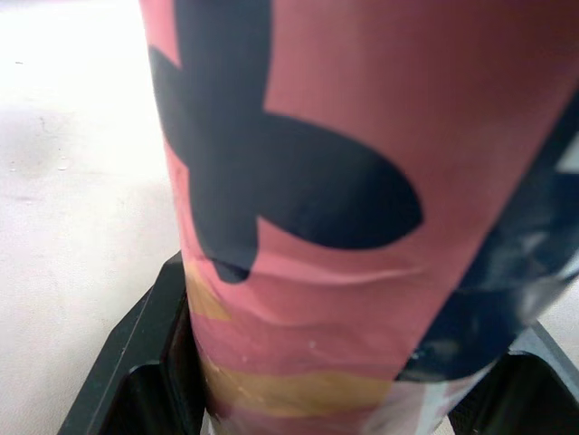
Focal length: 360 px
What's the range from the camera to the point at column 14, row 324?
Somewhere near 8.6 centimetres.
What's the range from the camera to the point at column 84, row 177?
Somewhere near 12.9 centimetres.
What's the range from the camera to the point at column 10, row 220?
Somewhere near 11.0 centimetres.
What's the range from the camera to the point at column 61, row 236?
Somewhere near 10.9 centimetres.
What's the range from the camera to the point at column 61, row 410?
Somewhere near 7.2 centimetres.
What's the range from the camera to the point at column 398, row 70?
Somewhere near 4.3 centimetres.
